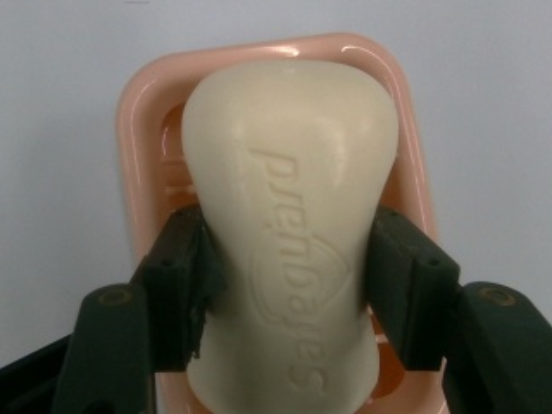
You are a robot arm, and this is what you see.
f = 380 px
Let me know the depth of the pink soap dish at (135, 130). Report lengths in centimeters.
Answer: 10.5
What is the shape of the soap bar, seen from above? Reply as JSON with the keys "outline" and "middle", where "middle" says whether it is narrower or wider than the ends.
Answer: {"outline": "rounded hourglass", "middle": "narrower"}
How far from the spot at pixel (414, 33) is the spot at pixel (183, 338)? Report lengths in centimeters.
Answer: 13.5
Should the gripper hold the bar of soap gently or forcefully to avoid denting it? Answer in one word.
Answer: Gently
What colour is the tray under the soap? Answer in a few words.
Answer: Pale peach pink
